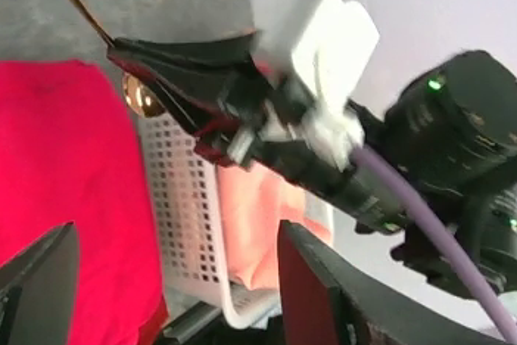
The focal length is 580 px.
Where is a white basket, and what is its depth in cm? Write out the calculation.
Location: (181, 177)
Edges: (138, 125), (241, 327)
Apparent size = √((241 - 138)² + (327 - 125)²) = 227 px
Physical size ≈ 23.0 cm
Depth = focal length × physical size / apparent size = 580 × 23.0 / 227 = 58.8 cm
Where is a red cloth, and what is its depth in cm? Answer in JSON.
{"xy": [28, 146], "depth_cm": 44.9}
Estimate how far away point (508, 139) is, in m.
0.268
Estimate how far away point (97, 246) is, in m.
0.506
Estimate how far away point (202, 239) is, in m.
0.568
